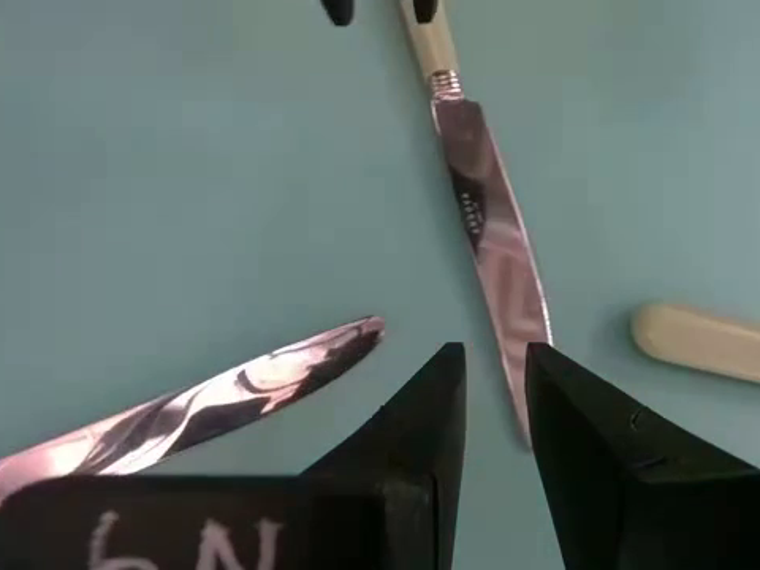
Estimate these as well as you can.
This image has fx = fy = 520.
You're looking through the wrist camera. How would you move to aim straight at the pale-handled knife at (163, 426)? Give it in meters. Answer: left by 0.085, then down by 0.024
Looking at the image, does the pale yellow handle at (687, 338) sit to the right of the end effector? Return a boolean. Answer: true
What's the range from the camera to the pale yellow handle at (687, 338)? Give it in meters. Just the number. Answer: 0.146
